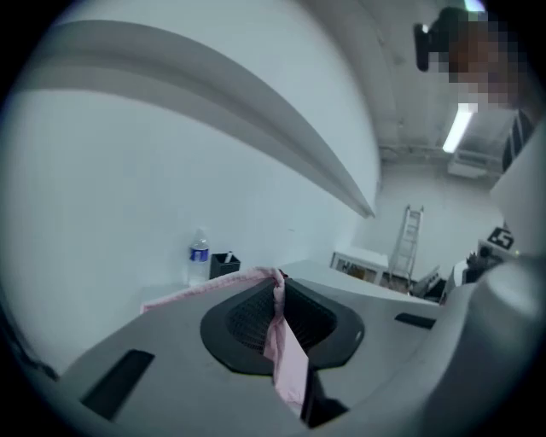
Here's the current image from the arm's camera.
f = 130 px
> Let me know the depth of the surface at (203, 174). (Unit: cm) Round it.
Roughly 38 centimetres.
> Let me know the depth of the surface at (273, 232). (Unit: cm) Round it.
Roughly 66 centimetres.
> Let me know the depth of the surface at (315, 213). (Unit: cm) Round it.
Roughly 92 centimetres.
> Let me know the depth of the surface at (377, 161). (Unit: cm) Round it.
Roughly 213 centimetres.
